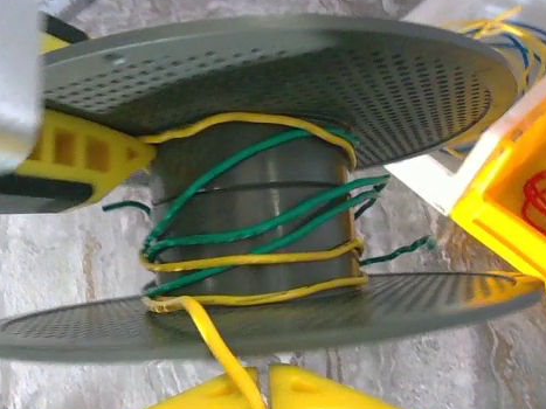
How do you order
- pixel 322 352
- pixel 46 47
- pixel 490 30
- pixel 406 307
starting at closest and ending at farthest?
1. pixel 406 307
2. pixel 46 47
3. pixel 322 352
4. pixel 490 30

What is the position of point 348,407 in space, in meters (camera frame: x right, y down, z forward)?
(0.012, 0.032, 0.072)

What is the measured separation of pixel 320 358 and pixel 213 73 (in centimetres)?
27.4

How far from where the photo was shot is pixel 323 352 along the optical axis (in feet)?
1.112

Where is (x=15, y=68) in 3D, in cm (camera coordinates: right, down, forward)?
(-3.5, -1.8, 6.1)

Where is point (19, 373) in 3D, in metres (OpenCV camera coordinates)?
(-0.227, 0.151, 0.396)

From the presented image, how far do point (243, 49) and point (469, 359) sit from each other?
289mm

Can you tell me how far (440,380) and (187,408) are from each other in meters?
0.285

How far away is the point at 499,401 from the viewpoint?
0.296 m

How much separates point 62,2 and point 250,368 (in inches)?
27.88

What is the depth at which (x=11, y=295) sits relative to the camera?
1.433ft

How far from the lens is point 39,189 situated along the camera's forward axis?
123 mm

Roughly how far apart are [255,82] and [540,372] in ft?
0.952

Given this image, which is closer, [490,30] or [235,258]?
[235,258]

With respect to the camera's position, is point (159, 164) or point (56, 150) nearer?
point (56, 150)

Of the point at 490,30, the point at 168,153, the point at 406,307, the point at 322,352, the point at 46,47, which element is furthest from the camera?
the point at 490,30

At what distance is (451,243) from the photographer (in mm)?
350

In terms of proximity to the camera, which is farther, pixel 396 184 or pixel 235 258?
pixel 396 184

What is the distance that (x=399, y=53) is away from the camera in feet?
0.354

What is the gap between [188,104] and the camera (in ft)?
0.429

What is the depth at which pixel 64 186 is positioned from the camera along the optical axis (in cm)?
13.0

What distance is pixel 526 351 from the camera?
0.305 meters

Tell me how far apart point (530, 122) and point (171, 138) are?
9.45 inches
